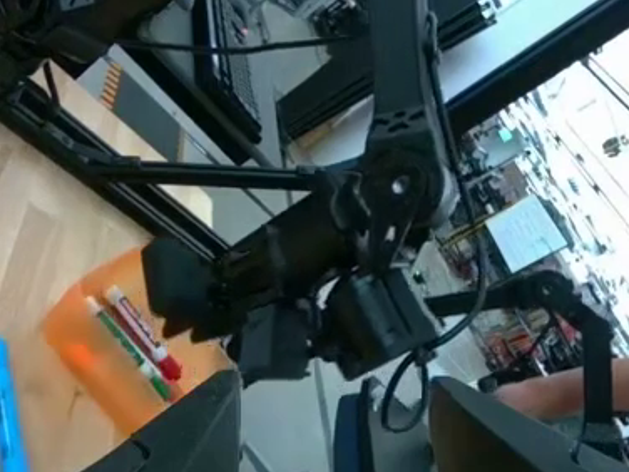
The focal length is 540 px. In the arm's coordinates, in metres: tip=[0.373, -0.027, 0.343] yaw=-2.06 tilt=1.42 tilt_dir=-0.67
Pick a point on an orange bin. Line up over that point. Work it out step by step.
Orange bin: at (99, 364)
Spot straight below the gripper: below the picture
Error right in the picture ~ 0.066 m
Error up in the picture ~ 0.298 m
Picture right, in the arm's axes = (cos(yaw), sin(yaw)) = (cos(-2.06), sin(-2.06)) = (-0.470, -0.883)
Picture up, in the arm's axes = (-sin(yaw), cos(yaw)) = (0.883, -0.470)
Move = error right * picture right + error up * picture up = 0.066 * (-0.470, -0.883) + 0.298 * (0.883, -0.470) = (0.232, -0.198) m
New position = tip + move = (0.373, -0.027) + (0.232, -0.198) = (0.605, -0.225) m
Length of the move = sqrt(0.232**2 + (-0.198)**2) = 0.305 m
Lined up before the move (within 0.02 m)? 0.305 >= 0.02, so no
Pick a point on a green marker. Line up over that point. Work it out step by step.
Green marker: at (148, 370)
Spot straight below the gripper: below the picture
Error right in the picture ~ 0.110 m
Error up in the picture ~ 0.323 m
Picture right, in the arm's axes = (cos(yaw), sin(yaw)) = (cos(-2.06), sin(-2.06)) = (-0.470, -0.883)
Picture up, in the arm's axes = (-sin(yaw), cos(yaw)) = (0.883, -0.470)
Move = error right * picture right + error up * picture up = 0.110 * (-0.470, -0.883) + 0.323 * (0.883, -0.470) = (0.234, -0.249) m
New position = tip + move = (0.373, -0.027) + (0.234, -0.249) = (0.607, -0.276) m
Length of the move = sqrt(0.234**2 + (-0.249)**2) = 0.342 m
Lined up before the move (within 0.02 m)? 0.342 >= 0.02, so no
